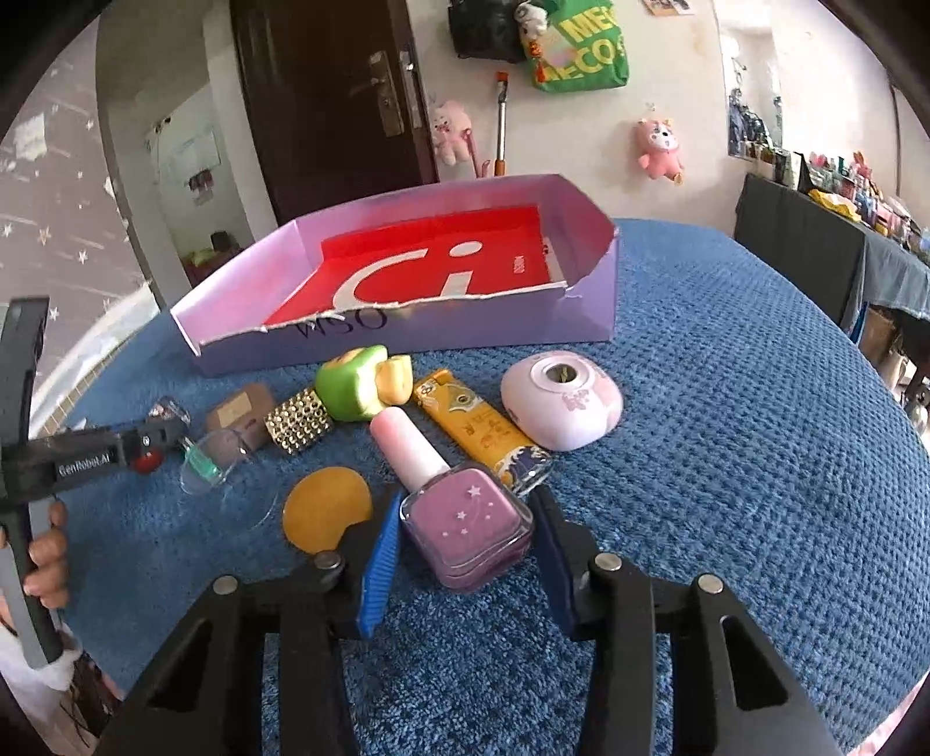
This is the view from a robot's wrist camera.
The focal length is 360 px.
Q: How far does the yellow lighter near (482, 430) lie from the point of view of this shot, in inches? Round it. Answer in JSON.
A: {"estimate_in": 6}
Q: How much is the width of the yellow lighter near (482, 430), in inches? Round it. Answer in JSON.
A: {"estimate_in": 1}
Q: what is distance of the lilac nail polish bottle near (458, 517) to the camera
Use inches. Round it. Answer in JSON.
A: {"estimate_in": 4}
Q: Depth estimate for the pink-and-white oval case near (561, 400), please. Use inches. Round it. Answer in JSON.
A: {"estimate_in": 5}
